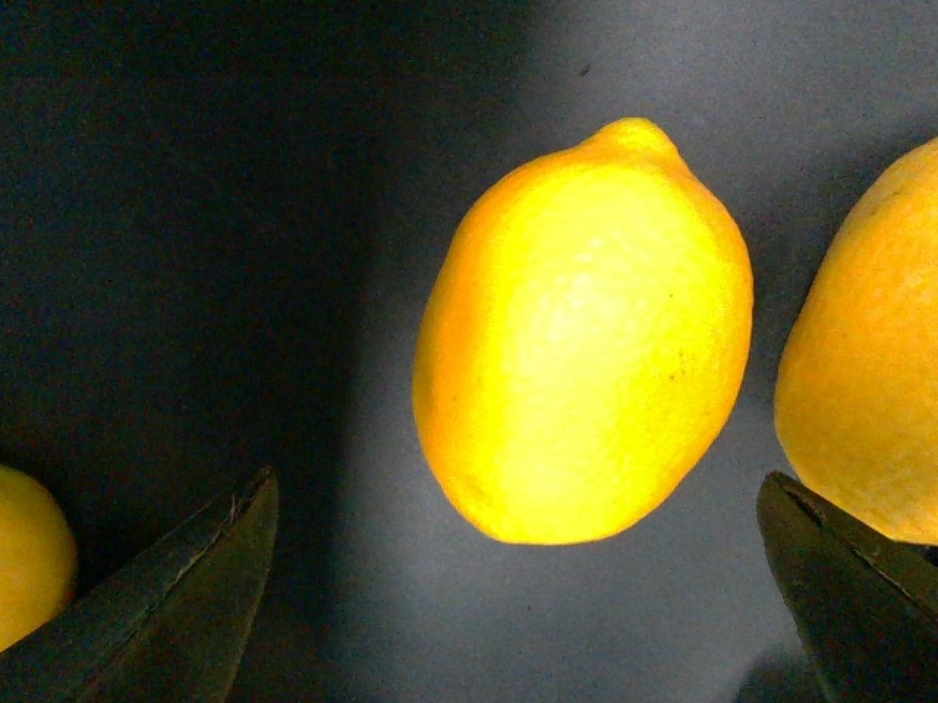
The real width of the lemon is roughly 7.2 cm.
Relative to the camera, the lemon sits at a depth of 9.2 cm.
